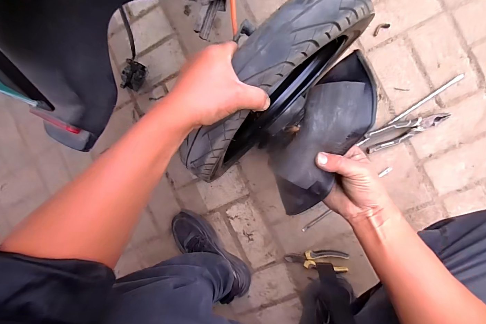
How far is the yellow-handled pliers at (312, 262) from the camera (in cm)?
63.3
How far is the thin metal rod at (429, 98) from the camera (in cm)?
59.4
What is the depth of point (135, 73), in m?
0.65
